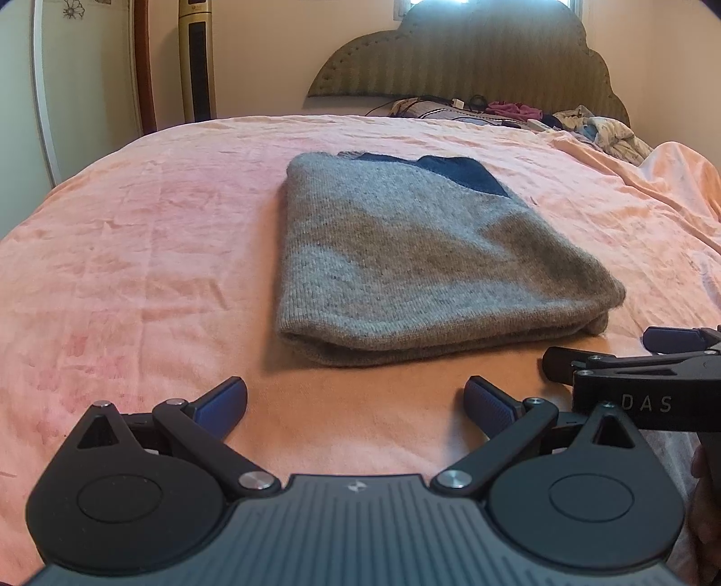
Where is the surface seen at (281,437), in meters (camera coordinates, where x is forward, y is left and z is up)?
(0.126, 0.030, -0.056)

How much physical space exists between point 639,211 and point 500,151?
26.1 centimetres

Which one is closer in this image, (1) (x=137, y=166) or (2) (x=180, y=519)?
(2) (x=180, y=519)

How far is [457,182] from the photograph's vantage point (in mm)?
271

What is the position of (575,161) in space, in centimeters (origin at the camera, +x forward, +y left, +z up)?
(54.6, -45.3, 28.3)

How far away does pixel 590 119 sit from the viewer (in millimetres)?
1017

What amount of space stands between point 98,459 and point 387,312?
0.131m

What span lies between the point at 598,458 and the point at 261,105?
1538 mm

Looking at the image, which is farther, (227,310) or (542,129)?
(542,129)

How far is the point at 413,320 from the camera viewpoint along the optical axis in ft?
0.502

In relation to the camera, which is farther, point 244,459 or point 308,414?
point 308,414

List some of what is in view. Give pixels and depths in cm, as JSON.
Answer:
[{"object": "pink bedspread", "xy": [135, 253], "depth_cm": 22.0}, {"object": "grey sweater", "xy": [419, 266], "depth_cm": 18.1}, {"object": "headboard", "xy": [473, 54], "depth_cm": 119.1}]

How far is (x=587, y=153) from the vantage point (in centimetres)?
55.0

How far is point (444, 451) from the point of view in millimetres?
122

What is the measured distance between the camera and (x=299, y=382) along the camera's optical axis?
0.481 ft

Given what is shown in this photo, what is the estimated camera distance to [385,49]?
1152mm

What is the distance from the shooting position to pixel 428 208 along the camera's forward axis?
8.21 inches

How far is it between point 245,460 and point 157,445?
1.46 inches
